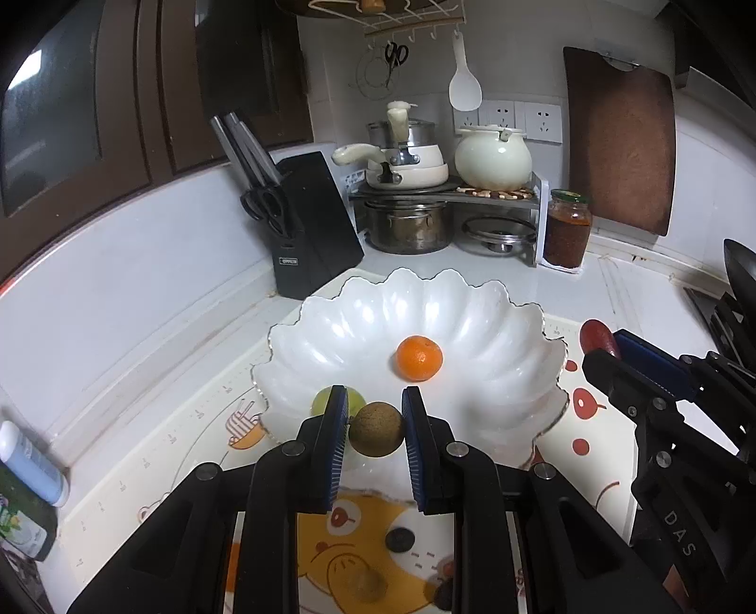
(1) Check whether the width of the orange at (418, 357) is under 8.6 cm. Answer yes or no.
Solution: yes
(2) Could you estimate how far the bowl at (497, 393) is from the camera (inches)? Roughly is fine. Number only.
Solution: 10
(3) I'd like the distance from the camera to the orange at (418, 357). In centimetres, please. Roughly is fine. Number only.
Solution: 28
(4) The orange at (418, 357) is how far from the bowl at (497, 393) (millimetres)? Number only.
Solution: 88
